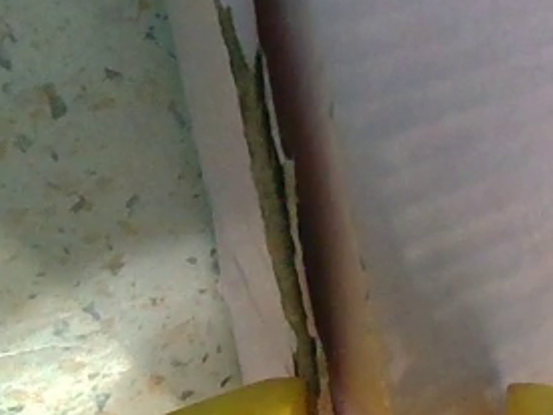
Range to the spot at [355, 269] in mm?
Approx. 80 mm.
Length of the straight line joining the spot at [355, 269] and the spot at [413, 309] in mm?
Approx. 8 mm.
Depth check: which is nearer the camera, the spot at [391, 209] or the spot at [41, 11]?
The spot at [391, 209].
Compute the depth of the spot at [219, 189] in camera coordinates. Answer in mm.
Approx. 106 mm.
What depth would a depth sensor at the camera report for the spot at [413, 309] in mm?
Approx. 83 mm.
Find the distance between the spot at [423, 295] and the camera. Answer in mm.
Approx. 83 mm.
Give me the depth of the spot at [503, 413]. Answer in mm.
Approx. 93 mm.
